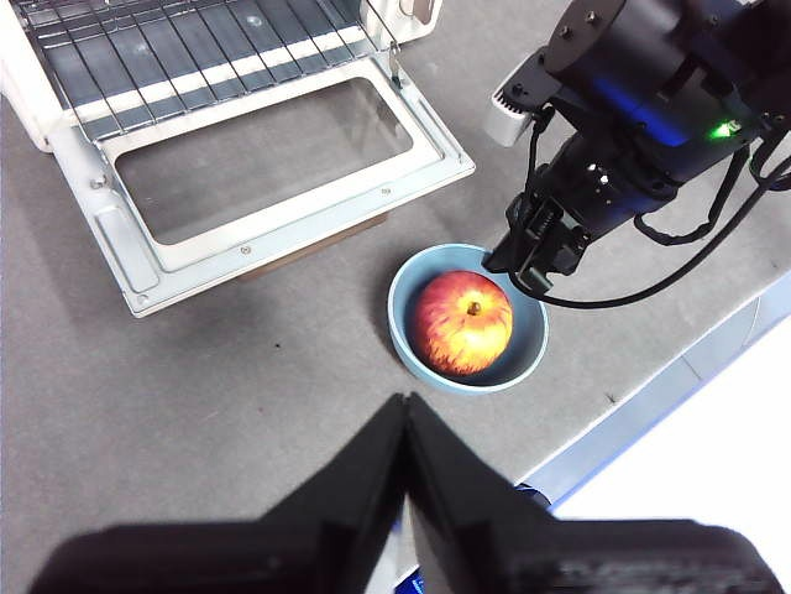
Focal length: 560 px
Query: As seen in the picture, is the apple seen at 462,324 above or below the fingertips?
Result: above
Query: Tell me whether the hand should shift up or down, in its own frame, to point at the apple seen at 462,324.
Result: down
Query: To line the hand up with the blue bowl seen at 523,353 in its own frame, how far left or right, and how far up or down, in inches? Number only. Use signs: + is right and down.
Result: [3.4, 4.5]
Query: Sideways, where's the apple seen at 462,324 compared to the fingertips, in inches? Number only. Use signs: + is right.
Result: 1.6
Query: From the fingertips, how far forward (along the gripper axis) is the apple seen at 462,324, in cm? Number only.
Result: 25.8
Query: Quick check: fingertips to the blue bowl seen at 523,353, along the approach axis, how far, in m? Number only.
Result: 0.272
